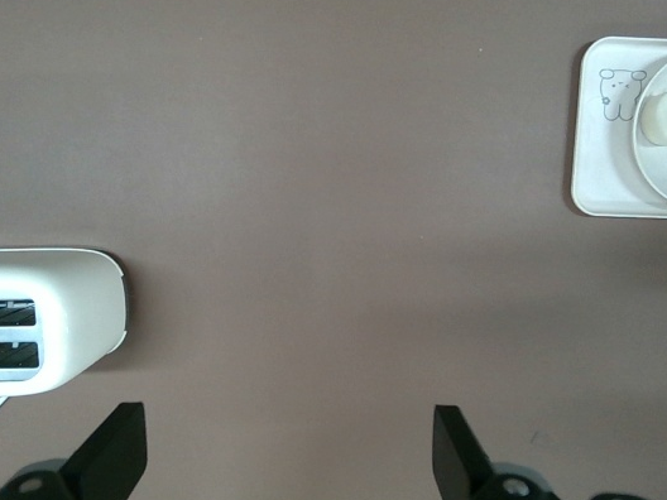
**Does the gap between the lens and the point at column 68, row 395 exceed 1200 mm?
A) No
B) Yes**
A

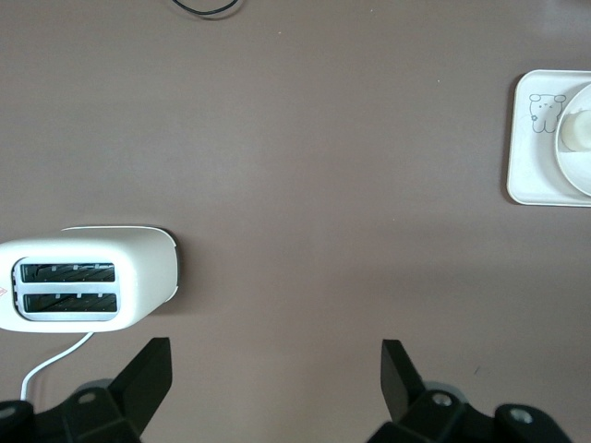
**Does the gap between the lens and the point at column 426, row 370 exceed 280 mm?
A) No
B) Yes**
B

